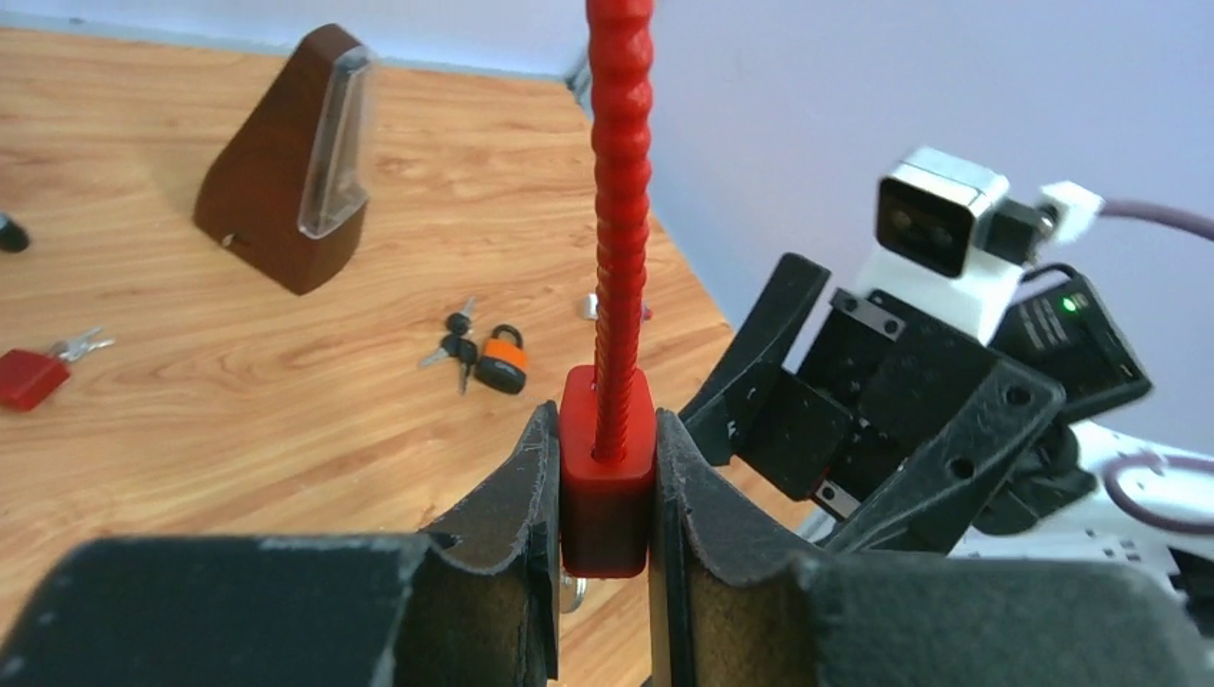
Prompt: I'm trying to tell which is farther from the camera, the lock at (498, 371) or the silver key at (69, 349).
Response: The farther one is the lock.

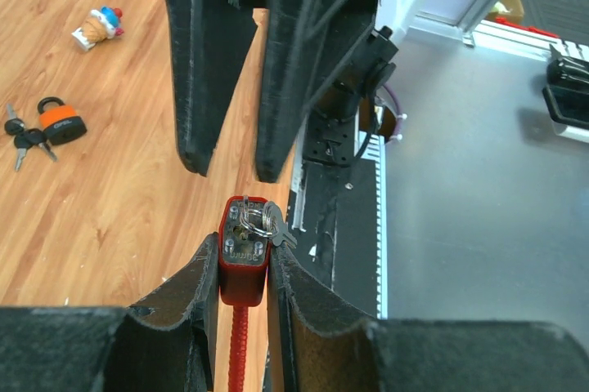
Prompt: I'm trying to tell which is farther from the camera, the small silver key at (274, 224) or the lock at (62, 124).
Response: The farther one is the lock.

